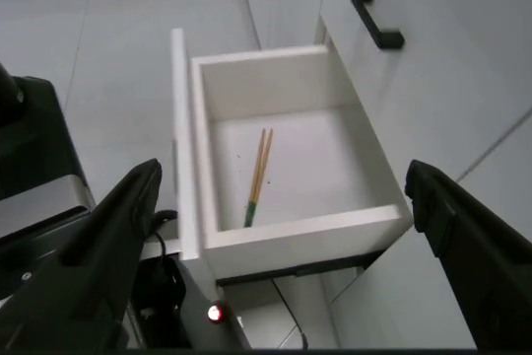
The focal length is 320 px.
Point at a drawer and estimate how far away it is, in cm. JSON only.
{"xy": [334, 215], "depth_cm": 36.4}
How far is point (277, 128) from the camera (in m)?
0.599
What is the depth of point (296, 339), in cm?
54.5
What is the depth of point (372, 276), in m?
0.433
